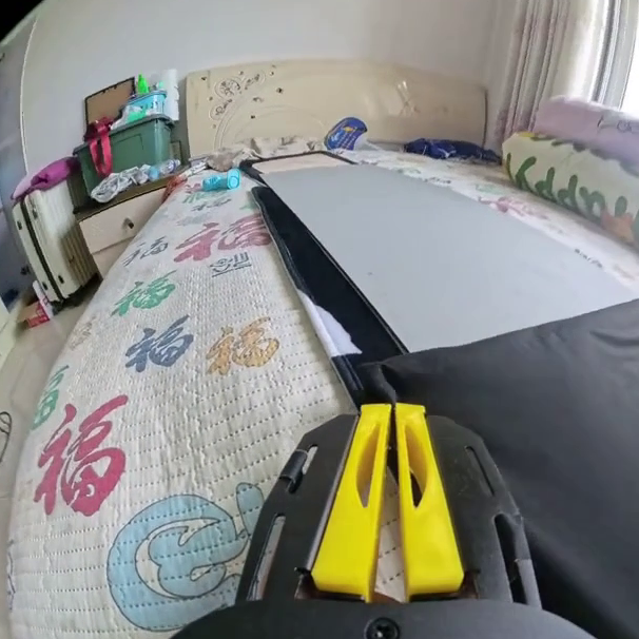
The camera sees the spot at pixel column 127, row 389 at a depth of 535 millimetres.
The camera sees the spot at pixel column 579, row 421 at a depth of 319 millimetres.
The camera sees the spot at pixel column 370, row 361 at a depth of 486 millimetres.
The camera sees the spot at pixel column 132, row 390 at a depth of 531 millimetres.
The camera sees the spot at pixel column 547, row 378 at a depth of 393 millimetres.
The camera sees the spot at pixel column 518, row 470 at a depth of 286 millimetres.
